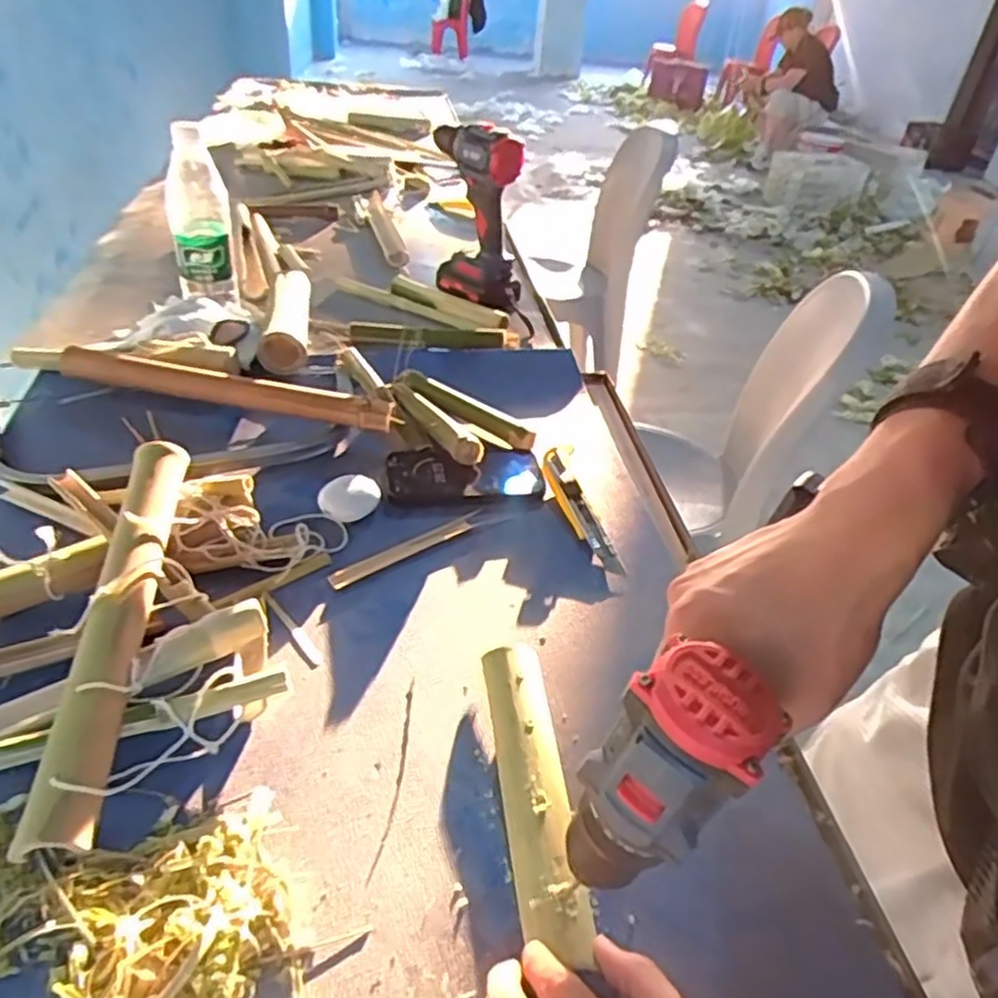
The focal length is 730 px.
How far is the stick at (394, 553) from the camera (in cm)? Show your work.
Endpoints: (329, 585), (473, 519)
Actual size ≈ 13.4 cm
Apparent size = sqrt((473 - 329)^2 + (585 - 519)^2) = 158 px
Depth = focal length * actual size / apparent size = 730 * 13.4 / 158 = 61.9 cm
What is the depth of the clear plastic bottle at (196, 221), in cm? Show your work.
Endpoints: (191, 121), (204, 295)
Actual size ≈ 19.9 cm
Apparent size = sqrt((204 - 191)^2 + (295 - 121)^2) = 174 px
Depth = focal length * actual size / apparent size = 730 * 19.9 / 174 = 83.5 cm
